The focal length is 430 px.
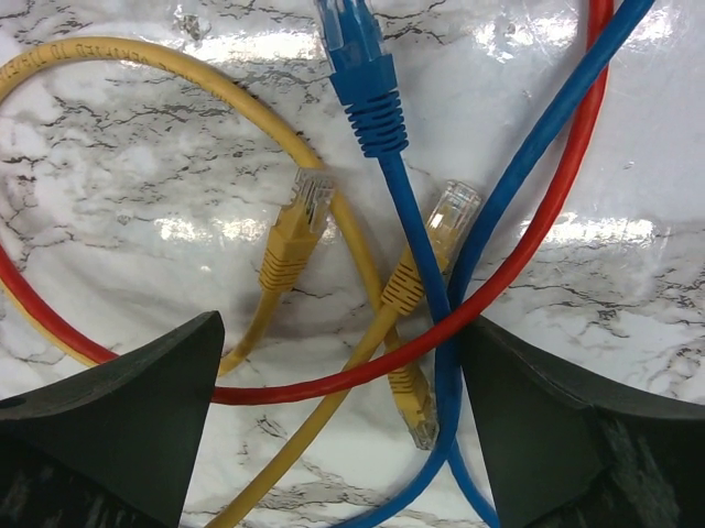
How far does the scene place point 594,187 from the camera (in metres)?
0.13

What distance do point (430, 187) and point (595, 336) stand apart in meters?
0.08

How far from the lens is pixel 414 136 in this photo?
129 mm

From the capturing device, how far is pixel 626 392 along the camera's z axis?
0.08 metres

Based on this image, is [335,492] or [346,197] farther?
[335,492]

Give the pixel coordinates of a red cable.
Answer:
(332,380)

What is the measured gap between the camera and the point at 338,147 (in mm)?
133

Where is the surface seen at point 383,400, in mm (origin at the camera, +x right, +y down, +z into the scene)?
(11, 53, 169)

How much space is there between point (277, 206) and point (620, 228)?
0.355 ft

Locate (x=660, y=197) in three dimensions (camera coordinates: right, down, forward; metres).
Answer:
(0.090, -0.020, 0.126)

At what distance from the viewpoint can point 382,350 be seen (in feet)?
0.52

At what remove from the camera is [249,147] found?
0.450ft

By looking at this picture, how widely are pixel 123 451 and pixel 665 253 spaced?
0.16m

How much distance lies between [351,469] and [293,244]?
0.11m

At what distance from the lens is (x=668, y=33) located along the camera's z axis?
110 mm

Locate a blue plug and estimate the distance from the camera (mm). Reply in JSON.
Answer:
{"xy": [360, 53], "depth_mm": 96}

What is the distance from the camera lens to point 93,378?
0.09 meters

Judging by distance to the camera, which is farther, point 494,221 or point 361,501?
point 361,501

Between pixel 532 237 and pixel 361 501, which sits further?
pixel 361 501
